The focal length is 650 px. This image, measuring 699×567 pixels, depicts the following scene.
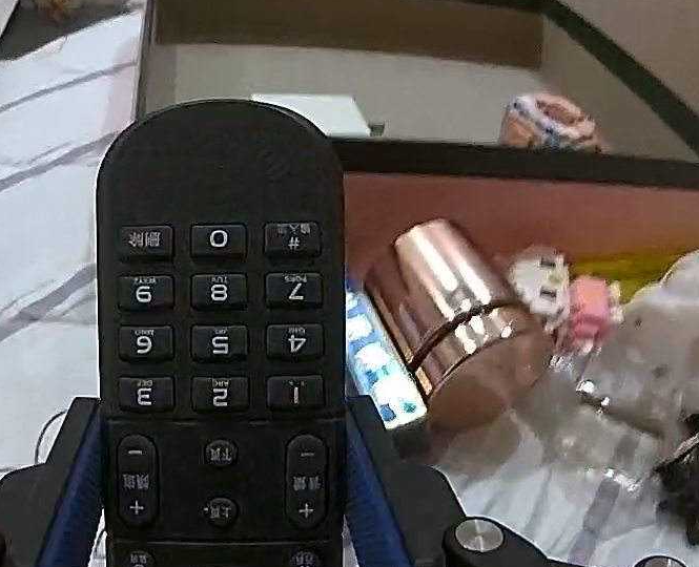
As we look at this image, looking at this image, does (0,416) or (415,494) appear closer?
(415,494)

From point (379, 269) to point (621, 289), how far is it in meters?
0.12

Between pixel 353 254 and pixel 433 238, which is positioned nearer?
pixel 433 238

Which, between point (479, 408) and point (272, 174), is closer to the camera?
point (272, 174)

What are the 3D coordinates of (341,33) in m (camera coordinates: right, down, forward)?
(-0.001, -0.160, 0.396)

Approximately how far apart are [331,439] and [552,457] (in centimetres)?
11.9

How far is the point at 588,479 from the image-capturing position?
0.628 ft

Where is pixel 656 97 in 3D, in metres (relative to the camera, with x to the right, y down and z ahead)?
(0.177, -0.099, 0.325)

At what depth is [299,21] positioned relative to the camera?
386 millimetres

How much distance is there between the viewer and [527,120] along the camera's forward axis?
1.054 ft

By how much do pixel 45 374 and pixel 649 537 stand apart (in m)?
0.20

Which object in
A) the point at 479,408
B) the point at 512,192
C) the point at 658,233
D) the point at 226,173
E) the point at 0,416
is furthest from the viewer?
the point at 658,233

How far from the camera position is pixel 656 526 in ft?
0.60

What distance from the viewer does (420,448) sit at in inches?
7.31

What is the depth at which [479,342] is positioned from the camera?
179mm

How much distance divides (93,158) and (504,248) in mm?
179

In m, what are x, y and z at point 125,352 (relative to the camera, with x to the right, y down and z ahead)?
(-0.036, 0.012, 0.102)

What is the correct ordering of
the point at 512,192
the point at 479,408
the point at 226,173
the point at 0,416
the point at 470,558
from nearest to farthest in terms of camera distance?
the point at 470,558 → the point at 226,173 → the point at 0,416 → the point at 479,408 → the point at 512,192

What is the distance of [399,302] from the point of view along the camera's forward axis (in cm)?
20.1

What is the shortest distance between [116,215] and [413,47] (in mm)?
352

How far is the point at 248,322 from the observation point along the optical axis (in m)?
0.10

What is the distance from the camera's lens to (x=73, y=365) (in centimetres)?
18.4
